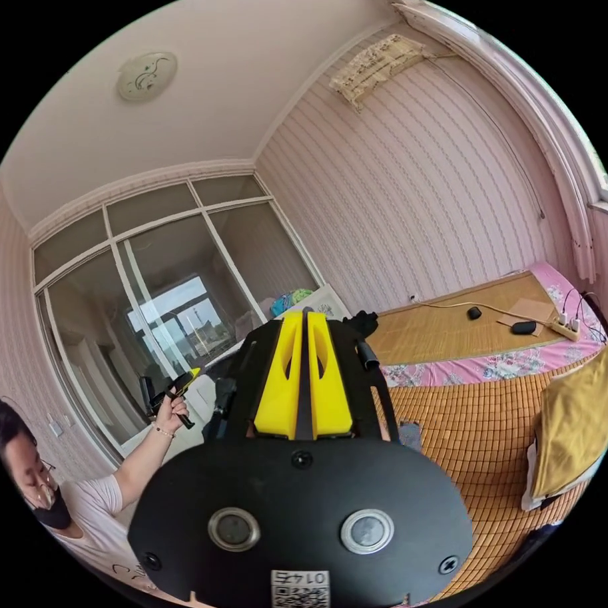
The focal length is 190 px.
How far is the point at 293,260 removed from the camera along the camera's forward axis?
2.22 meters

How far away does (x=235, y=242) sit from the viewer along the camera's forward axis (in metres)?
1.86

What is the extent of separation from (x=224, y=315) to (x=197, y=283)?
1.290 ft

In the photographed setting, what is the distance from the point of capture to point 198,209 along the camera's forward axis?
1.54m

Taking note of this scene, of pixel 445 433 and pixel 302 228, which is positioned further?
pixel 302 228

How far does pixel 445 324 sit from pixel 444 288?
603mm

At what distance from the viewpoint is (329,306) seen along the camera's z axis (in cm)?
210.2

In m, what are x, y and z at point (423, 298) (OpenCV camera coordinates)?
(1.156, -0.070, 1.599)

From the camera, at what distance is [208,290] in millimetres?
1605

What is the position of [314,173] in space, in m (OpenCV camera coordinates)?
(0.112, -1.377, 1.704)

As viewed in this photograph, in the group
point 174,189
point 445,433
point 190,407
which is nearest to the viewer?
point 445,433

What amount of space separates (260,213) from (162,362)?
1.88 metres

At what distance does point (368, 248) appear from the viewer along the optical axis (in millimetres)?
1764

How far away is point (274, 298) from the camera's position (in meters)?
2.12

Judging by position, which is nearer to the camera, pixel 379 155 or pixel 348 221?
pixel 379 155

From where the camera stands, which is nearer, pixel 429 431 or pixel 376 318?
pixel 429 431

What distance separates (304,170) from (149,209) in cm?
162.5

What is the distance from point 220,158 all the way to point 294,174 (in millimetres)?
906

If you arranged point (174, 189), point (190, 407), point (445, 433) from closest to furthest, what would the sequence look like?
point (445, 433), point (190, 407), point (174, 189)

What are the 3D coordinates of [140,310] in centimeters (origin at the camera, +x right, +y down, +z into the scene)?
(-124.6, 3.4, 110.2)

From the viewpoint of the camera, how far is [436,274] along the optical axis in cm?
144.0

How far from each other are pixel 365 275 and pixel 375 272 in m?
0.11

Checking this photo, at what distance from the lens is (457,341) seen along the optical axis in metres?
0.83
